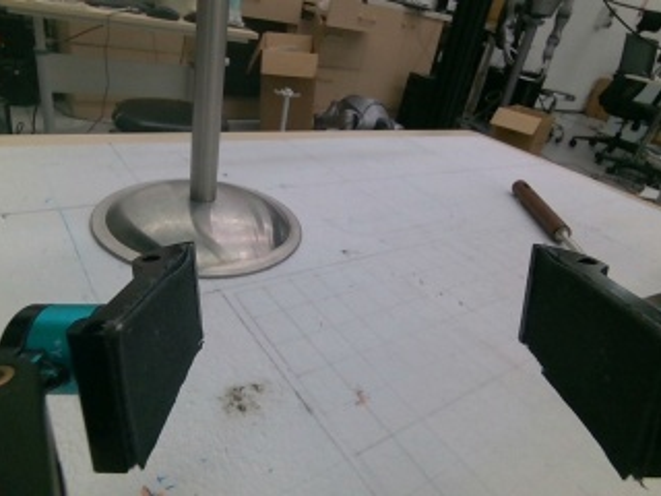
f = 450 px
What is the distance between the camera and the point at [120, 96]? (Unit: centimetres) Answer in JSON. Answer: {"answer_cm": 186.9}
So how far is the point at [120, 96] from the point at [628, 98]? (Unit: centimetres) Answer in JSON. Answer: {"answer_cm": 372.3}
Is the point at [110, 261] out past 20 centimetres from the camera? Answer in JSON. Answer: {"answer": true}
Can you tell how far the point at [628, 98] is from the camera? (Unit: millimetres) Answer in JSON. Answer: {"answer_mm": 3594}
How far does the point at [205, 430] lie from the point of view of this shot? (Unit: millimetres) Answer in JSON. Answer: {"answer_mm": 183}
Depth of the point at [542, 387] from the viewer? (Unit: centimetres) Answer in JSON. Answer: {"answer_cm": 24.6}
